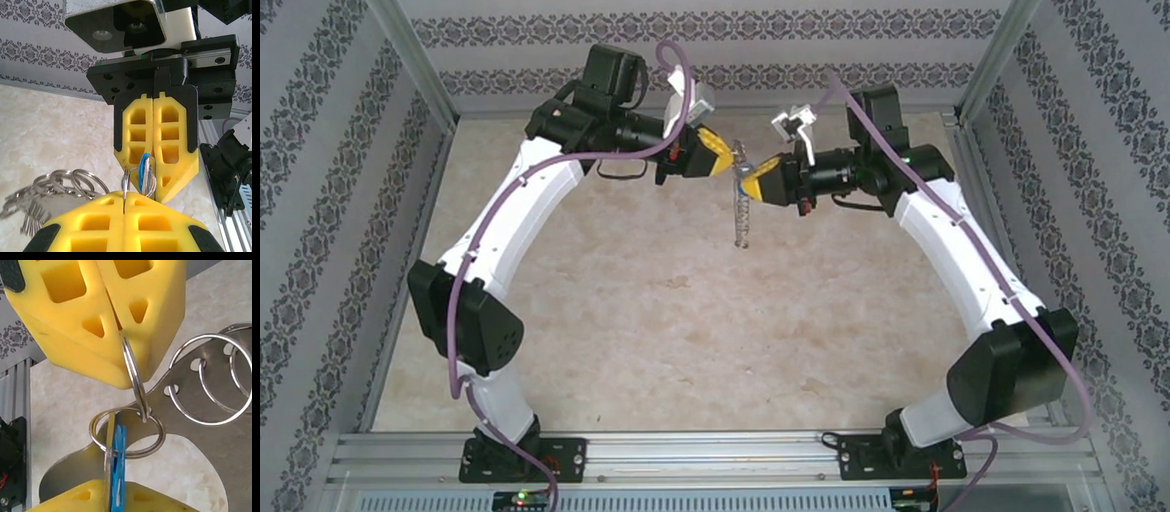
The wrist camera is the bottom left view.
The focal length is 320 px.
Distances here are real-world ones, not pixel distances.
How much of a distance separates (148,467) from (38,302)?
0.416 meters

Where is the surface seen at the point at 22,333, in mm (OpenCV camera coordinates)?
(-261, -133, 781)

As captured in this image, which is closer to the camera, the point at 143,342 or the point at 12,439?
the point at 143,342

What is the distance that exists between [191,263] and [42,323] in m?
0.769

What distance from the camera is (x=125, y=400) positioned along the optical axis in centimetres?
57.8

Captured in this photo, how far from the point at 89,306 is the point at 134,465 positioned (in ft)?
1.391

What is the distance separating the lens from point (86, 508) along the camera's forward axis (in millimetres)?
74

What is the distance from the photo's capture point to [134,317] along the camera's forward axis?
82mm

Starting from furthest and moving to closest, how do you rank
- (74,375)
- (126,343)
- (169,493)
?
1. (74,375)
2. (169,493)
3. (126,343)

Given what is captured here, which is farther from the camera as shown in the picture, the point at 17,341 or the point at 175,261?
the point at 17,341

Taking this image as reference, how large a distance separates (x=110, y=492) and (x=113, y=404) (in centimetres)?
51.4

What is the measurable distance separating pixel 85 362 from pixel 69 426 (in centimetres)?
52.4

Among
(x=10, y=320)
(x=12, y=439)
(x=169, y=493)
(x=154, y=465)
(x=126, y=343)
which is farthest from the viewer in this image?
(x=10, y=320)

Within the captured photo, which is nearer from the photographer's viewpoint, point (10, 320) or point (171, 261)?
point (171, 261)

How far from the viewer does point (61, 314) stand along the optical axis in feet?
0.264

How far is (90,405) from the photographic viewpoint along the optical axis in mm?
607

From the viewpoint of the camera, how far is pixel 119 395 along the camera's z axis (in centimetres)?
59.1

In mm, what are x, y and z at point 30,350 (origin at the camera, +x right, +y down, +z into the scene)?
(-251, -93, 818)

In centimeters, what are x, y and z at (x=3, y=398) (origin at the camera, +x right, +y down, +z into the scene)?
(-29.9, 2.9, 75.5)

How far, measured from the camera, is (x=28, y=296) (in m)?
0.081

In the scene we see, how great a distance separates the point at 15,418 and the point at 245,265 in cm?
59.8

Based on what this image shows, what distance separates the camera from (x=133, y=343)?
0.080 metres

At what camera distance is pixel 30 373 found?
2.545ft
